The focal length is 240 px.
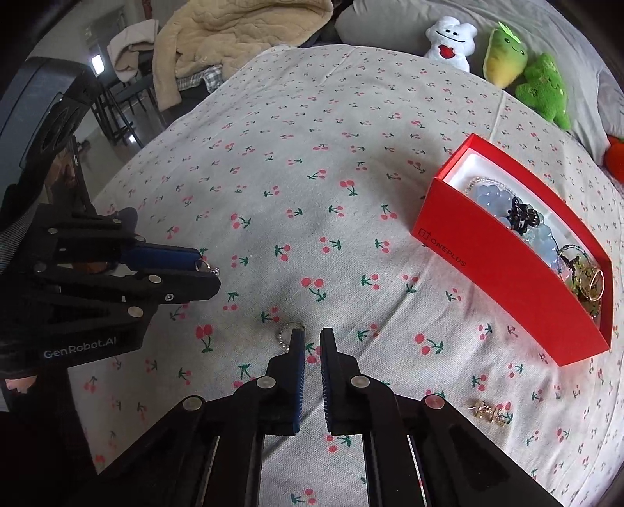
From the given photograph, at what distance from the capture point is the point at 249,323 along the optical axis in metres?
0.139

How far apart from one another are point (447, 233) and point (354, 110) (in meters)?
0.213

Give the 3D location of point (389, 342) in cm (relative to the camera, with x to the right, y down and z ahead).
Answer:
(4.4, 3.9, 12.9)

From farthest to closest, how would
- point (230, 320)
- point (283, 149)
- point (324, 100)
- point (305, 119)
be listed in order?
1. point (324, 100)
2. point (305, 119)
3. point (283, 149)
4. point (230, 320)

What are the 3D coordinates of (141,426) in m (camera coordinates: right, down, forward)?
(-0.115, 0.102, 0.106)

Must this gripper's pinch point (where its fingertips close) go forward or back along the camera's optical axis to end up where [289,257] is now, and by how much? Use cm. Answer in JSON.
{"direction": "forward", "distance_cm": 2.8}

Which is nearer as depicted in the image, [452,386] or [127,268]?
[452,386]

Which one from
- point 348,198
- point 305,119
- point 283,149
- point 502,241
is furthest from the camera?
point 305,119

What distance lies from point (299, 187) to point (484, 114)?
12.55 inches

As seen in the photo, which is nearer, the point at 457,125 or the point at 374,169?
the point at 374,169

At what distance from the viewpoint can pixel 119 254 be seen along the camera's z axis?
0.353ft

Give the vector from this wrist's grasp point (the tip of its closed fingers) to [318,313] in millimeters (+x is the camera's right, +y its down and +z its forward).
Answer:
(2, -13, 11)

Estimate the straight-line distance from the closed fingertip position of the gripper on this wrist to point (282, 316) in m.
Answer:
0.026

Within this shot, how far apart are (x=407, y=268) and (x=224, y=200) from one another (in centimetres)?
15.5

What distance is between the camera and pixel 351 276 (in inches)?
5.80

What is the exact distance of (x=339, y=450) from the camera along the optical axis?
0.100 metres

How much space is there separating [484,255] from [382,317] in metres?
0.077

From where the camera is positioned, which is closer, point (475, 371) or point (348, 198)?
point (475, 371)

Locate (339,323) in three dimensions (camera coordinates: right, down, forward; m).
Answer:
(0.015, 0.028, 0.136)

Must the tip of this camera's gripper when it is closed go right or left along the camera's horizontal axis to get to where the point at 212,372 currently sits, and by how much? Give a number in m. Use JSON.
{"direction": "left", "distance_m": 0.060}

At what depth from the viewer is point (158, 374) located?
123 mm

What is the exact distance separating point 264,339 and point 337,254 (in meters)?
0.070

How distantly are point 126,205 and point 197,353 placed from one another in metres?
0.250

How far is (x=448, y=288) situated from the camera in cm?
14.0

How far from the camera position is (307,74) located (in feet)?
1.141

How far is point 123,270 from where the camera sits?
0.587ft

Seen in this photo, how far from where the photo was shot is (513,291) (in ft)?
0.380
